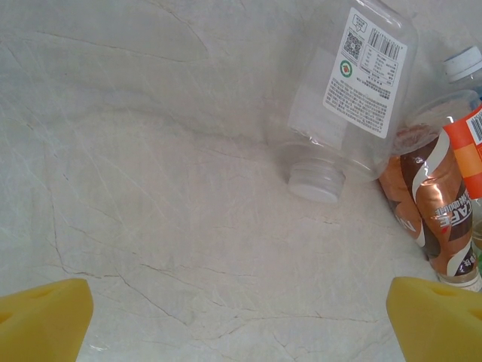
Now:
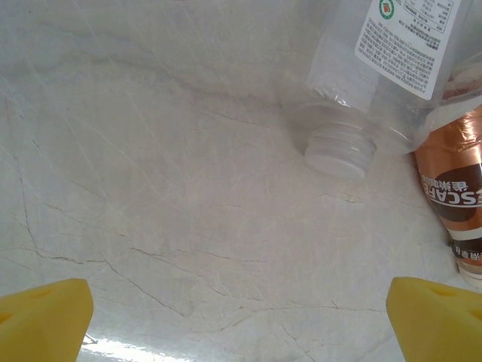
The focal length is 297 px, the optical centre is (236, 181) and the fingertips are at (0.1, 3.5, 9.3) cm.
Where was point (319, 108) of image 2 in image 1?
[297, 146]
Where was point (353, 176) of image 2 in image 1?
[328, 201]
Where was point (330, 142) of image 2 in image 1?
[308, 174]
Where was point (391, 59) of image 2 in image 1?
[352, 108]
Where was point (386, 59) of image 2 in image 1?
[348, 107]
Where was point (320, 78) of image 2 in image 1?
[297, 123]
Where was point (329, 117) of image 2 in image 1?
[306, 153]
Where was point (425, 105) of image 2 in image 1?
[381, 142]
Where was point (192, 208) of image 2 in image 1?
[193, 229]
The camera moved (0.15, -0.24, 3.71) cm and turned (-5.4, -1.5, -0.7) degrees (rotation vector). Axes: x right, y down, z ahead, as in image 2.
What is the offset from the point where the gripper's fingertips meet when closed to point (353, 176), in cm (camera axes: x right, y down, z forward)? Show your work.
Match in image 1: (328, 201)
Lens distortion: small
With the camera's turn undone = (328, 201) rotated by (5.4, 1.5, 0.7) degrees = (336, 174)
Shift in x = 336 - 353 = -17 px
Pixels from centre = 336 - 236 = 100 px
Depth = (focal length * move right - pixels from centre * move ahead) / shift = (297 * 0.15 - 100 * 3.71) / (-17) = (44.55 - 371) / (-17) = -326.45 / (-17) = 19.2 cm
Right of the camera = (x - centre x) * depth / focal length = (353 - 236) * 19.2 / 297 = 7.6 cm
Down from the camera = (y - centre y) * depth / focal length = (176 - 181) * 19.2 / 297 = -0.3 cm
From the fingertips = (right, down, depth) - fingertips = (7.6, -0.3, 19.2) - (0.1, 3.5, 9.3) = (7.5, -3.8, 9.9) cm
Between the fingers? no
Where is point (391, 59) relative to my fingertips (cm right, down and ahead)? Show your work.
Match in image 1: (352, 108)
Lens distortion: small
With the camera's turn undone = (352, 108) rotated by (5.4, 1.5, 0.7) degrees = (366, 78)
Shift in x = 366 - 391 = -25 px
Pixels from centre = 366 - 236 = 130 px
Depth = (focal length * move right - pixels from centre * move ahead) / shift = (297 * 0.15 - 130 * 3.71) / (-25) = (44.55 - 482.3) / (-25) = -437.75 / (-25) = 17.5 cm
Right of the camera = (x - centre x) * depth / focal length = (391 - 236) * 17.5 / 297 = 9.1 cm
Down from the camera = (y - centre y) * depth / focal length = (59 - 181) * 17.5 / 297 = -7.2 cm
From the fingertips = (right, down, depth) - fingertips = (9.1, -7.2, 17.5) - (0.1, 3.5, 9.3) = (9.0, -10.7, 8.2) cm
Between the fingers? no
